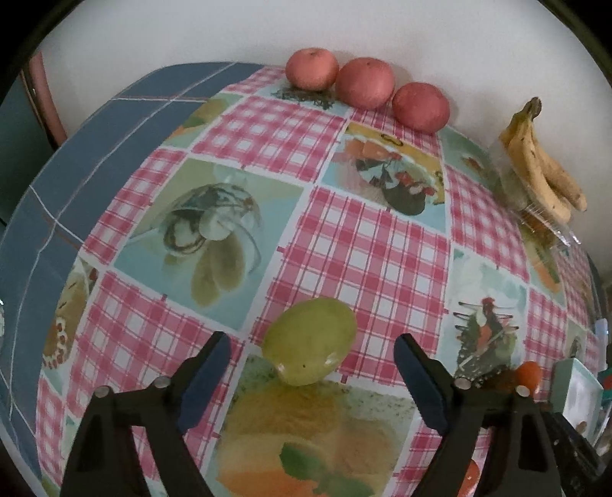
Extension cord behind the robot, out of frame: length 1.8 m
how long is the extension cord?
1.8 m

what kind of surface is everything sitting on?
A table covered with a patterned cloth of red-and-white checks and printed picture squares.

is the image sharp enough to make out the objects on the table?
Yes, it's a bit soft but the main objects are easy to make out.

From this vantage point, how far off is the green mango seen at x=311, y=340? (in millimeters)
102 mm

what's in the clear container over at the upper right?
bananas

